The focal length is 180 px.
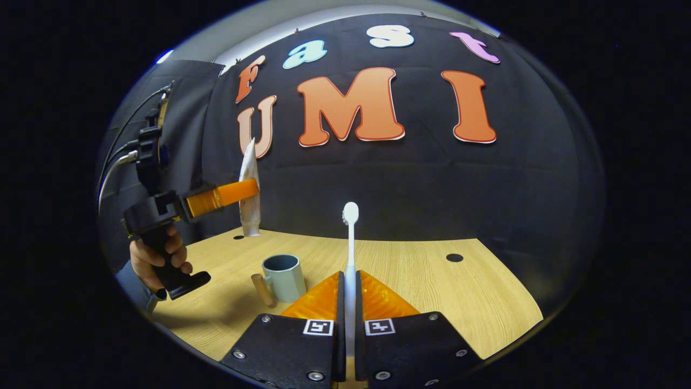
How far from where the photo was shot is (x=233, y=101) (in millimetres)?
702

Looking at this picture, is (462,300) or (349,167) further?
(349,167)

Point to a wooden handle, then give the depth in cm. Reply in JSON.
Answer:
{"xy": [263, 289], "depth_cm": 21.8}

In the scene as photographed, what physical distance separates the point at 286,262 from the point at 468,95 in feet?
2.31

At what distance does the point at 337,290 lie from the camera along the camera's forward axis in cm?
11.0

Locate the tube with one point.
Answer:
(249, 213)

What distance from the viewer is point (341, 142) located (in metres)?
0.54

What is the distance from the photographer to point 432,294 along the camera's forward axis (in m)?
0.26

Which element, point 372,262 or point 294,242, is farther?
point 294,242

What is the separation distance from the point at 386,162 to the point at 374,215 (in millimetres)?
204

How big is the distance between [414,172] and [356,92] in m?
0.35

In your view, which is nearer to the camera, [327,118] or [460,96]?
[460,96]

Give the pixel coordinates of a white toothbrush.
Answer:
(351, 237)

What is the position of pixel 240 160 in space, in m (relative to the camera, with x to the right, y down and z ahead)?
(-0.575, -0.240, 0.774)

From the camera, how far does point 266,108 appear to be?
61.7 centimetres

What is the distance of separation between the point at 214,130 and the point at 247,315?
1.13 metres

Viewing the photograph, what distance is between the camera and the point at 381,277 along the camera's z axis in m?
0.34

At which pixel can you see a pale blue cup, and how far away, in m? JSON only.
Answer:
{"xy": [283, 276], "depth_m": 0.236}

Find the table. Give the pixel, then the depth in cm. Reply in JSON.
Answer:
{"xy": [442, 292], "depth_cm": 25.5}

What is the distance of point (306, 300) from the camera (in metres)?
0.09

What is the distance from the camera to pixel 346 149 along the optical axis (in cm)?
54.5

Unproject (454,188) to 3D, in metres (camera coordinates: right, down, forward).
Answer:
(0.323, -0.040, 0.460)
